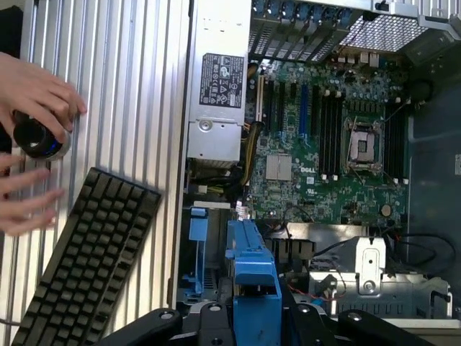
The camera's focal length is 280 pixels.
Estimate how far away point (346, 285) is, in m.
0.411
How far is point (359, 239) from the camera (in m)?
0.421
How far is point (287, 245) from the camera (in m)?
0.424
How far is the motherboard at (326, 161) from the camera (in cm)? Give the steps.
Physical size: about 28.6 cm
Edges: (326, 223), (328, 63)
Size in the image = sqrt((328 - 326)^2 + (223 - 63)^2) = 160 px
Distance from the camera = focal length * physical size / size in the image = 280 * 28.6 / 160 = 50.0 cm
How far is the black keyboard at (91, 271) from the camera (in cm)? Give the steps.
Physical size: about 12.0 cm
Edges: (52, 253), (122, 287)
Size in the image = sqrt((122 - 52)^2 + (287 - 253)^2) = 78 px
Distance from the camera = focal length * physical size / size in the image = 280 * 12.0 / 78 = 43.1 cm
